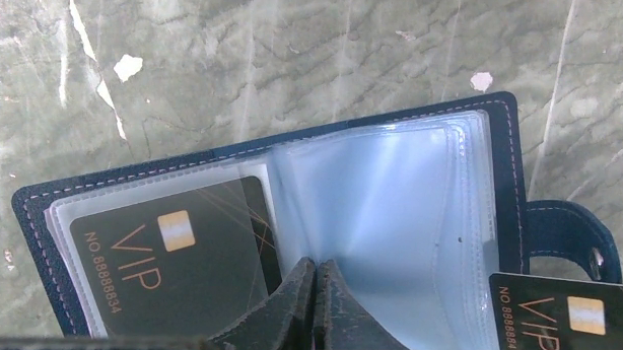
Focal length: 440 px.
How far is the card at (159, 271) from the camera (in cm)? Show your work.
Real size ≈ 5.6 cm
Opposite edges: (88, 288), (274, 245)
Size in pixels = sqrt((274 - 88)^2 + (288 - 245)^2) = 191 px
Depth = focal length * real size / size in pixels = 440 * 5.6 / 191 = 12.9 cm
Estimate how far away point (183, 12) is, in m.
0.13
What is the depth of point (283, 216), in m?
0.14
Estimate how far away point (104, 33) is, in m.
0.13
